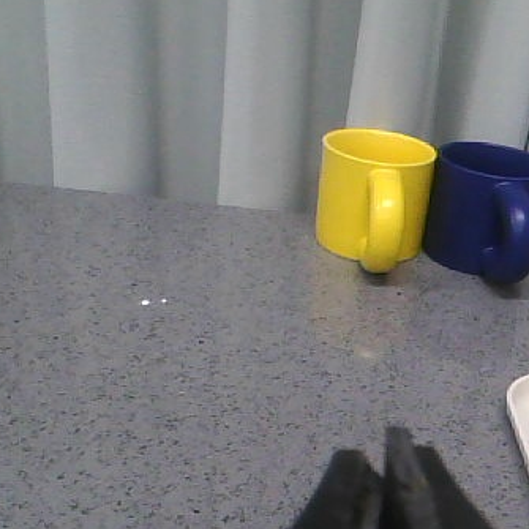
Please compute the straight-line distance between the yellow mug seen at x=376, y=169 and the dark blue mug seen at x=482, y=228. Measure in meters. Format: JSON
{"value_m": 0.091}
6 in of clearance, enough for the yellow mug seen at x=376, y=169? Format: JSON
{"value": true}
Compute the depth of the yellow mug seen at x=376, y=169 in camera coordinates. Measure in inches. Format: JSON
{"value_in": 22.0}
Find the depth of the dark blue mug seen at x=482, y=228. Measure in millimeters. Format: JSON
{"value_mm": 582}
